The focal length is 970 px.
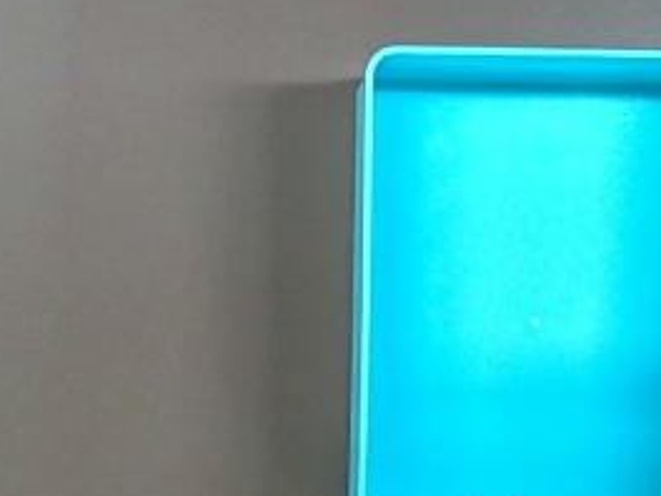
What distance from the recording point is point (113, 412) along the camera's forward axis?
0.590 m

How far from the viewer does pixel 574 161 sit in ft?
1.987

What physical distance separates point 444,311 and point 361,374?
0.396ft

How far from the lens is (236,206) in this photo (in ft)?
1.923

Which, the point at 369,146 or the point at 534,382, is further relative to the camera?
the point at 534,382

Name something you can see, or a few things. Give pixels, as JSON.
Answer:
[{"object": "bin", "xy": [366, 349]}]

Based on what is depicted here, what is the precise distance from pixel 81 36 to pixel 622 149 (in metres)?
0.337

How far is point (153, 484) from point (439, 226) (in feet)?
0.771

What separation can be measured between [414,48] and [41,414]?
31.4cm

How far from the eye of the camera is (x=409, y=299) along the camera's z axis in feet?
1.975

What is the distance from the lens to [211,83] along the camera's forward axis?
1.893ft

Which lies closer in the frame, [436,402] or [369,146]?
[369,146]

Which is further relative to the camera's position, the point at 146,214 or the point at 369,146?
the point at 146,214

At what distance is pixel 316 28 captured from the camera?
581 mm

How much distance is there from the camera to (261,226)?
0.589m

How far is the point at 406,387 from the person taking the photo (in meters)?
0.607

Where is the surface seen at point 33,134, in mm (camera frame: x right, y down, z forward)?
(-179, -69, 568)

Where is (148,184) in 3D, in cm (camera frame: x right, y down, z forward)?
(-11.0, -3.9, 57.9)
